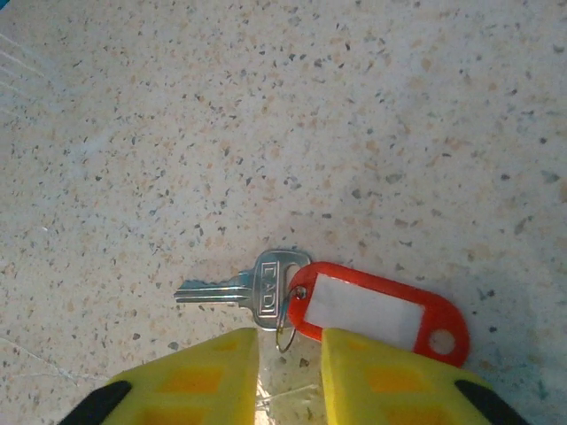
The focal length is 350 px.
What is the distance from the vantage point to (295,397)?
98 mm

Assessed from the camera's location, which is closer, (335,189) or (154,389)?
(154,389)

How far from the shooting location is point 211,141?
138 millimetres

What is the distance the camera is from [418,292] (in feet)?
0.300

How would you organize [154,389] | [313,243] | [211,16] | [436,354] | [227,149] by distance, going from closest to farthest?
1. [154,389]
2. [436,354]
3. [313,243]
4. [227,149]
5. [211,16]

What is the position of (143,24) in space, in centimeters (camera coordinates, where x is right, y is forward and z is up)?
(-7.5, 18.2, 10.2)

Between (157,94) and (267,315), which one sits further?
(157,94)

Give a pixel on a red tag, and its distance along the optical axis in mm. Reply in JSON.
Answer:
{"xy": [372, 312], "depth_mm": 95}

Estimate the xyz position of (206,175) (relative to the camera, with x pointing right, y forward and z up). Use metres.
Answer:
(-0.030, 0.135, 0.016)

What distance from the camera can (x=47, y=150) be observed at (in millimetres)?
191

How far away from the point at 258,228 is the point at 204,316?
0.116ft

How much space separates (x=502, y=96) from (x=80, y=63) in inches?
8.50

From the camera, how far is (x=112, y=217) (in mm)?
152

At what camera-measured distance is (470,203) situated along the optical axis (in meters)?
0.092

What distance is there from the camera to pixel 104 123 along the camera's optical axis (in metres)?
0.174

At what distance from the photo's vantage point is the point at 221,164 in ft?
0.436

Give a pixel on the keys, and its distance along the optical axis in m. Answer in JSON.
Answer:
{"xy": [252, 285], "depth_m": 0.114}
